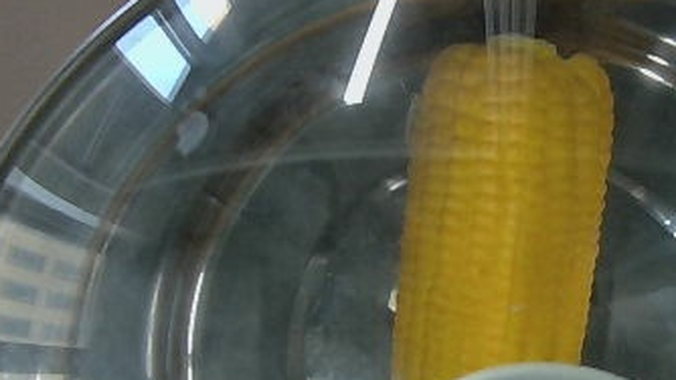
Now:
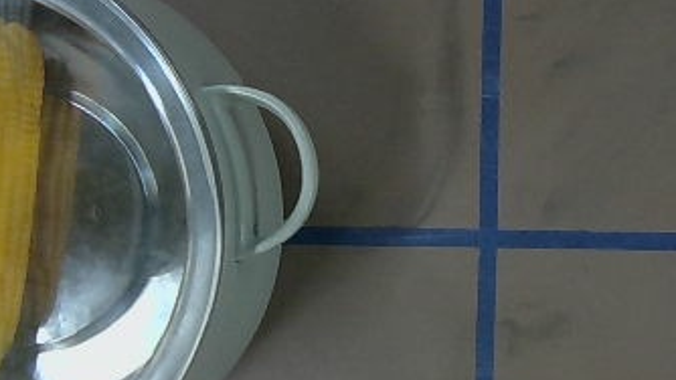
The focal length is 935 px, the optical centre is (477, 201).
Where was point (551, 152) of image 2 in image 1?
out of view
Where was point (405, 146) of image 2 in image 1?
out of view
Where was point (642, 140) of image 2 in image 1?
out of view
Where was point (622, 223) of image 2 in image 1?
out of view
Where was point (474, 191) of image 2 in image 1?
out of view
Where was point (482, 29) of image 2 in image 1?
out of view
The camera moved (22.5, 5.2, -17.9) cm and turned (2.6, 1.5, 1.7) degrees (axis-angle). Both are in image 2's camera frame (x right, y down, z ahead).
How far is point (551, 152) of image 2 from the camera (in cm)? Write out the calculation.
In image 1: out of view, so can't triangulate
Depth by eye ≈ 50.2 cm
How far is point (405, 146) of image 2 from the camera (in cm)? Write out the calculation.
In image 1: out of view, so can't triangulate
Depth by eye ≈ 50.0 cm
